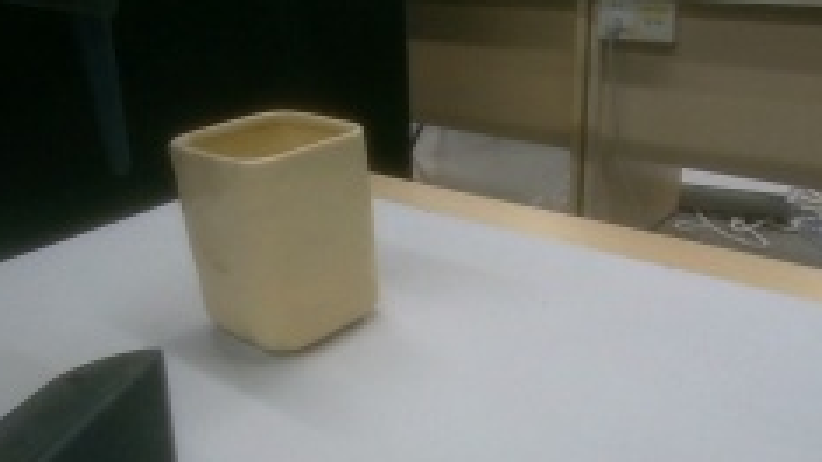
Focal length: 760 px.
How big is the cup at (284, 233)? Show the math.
True span ~ 13.8 cm
Endpoints: (260, 112), (307, 345)
Span in pixels = sqrt((307 - 260)**2 + (345 - 112)**2) = 238 px
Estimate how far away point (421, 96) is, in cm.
201.0
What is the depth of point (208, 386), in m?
0.39
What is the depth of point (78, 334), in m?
0.44
